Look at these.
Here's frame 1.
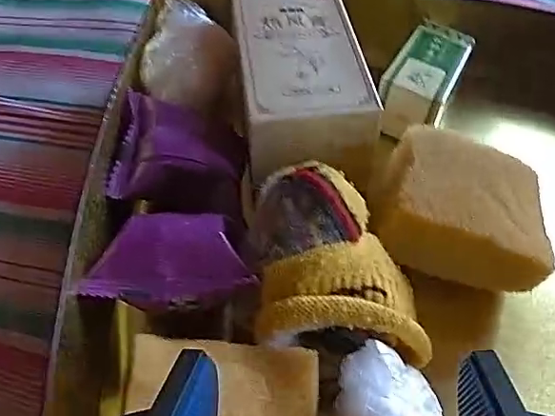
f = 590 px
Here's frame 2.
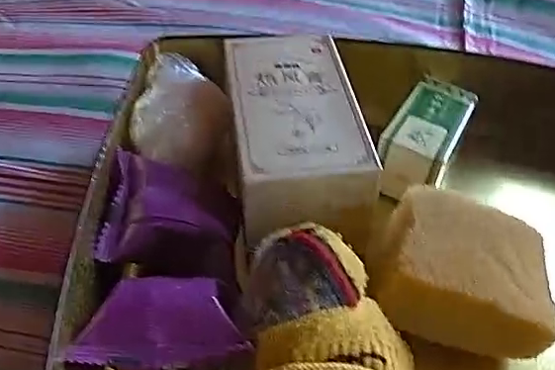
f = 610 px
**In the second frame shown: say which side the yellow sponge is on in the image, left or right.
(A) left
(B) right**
(B)

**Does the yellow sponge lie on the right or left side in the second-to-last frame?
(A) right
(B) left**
(A)

